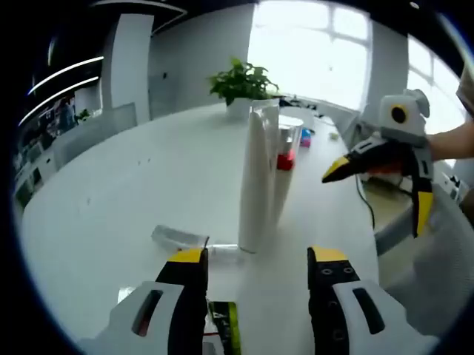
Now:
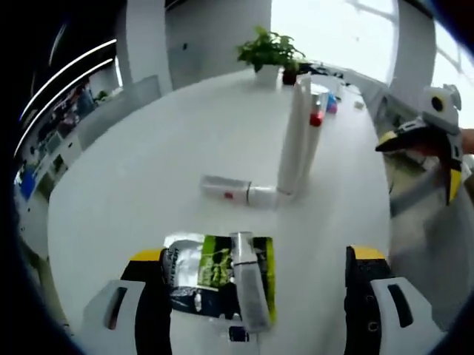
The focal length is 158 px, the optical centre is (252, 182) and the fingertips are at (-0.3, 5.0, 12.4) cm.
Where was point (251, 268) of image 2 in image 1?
[209, 341]
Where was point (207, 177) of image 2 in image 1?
[161, 228]
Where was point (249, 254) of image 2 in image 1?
[209, 323]
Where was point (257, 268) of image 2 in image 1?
[218, 339]
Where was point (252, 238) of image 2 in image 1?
[212, 302]
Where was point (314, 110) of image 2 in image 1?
[284, 148]
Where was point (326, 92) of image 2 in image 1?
[300, 125]
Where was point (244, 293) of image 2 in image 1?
out of view
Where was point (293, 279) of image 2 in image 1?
[264, 345]
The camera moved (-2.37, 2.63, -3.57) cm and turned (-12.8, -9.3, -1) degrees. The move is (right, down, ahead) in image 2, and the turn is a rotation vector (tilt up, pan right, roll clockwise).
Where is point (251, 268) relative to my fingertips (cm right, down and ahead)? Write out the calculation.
Same point in image 1: (209, 341)
Lens distortion: too large to triangulate
Depth ≈ 15.1 cm
Right of the camera ≈ -0.1 cm
Down from the camera ≈ 9.3 cm
Offset = (right, down, depth) − fingertips = (-0.1, 9.3, 15.1) − (-0.3, 5.0, 12.4) = (0.2, 4.3, 2.7) cm
Between the fingers? no
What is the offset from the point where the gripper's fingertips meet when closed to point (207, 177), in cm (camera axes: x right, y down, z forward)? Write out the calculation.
Same point in image 1: (161, 228)
Lens distortion: too large to triangulate
Depth ≈ 25.1 cm
Right of the camera ≈ -7.3 cm
Down from the camera ≈ -0.8 cm
Offset = (right, down, depth) − fingertips = (-7.3, -0.8, 25.1) − (-0.3, 5.0, 12.4) = (-7.0, -5.8, 12.7) cm
Between the fingers? no
